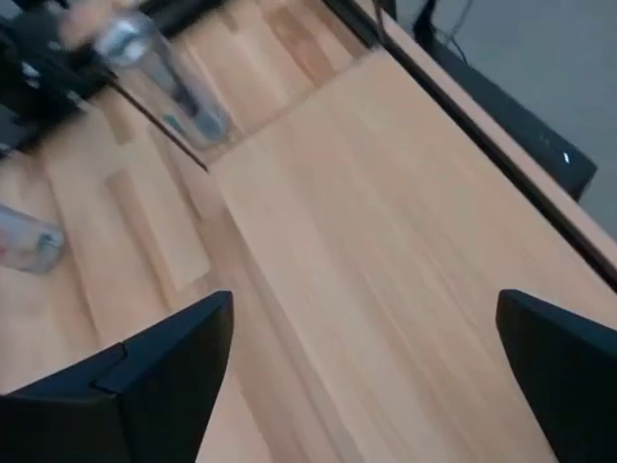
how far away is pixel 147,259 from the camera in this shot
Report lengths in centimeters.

43.4 centimeters

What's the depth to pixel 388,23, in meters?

0.431 meters

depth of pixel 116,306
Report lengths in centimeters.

42.6 centimeters

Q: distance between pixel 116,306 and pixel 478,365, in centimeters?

34.3 centimeters

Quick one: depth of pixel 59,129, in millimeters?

545 millimeters

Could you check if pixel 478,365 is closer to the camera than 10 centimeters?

nope

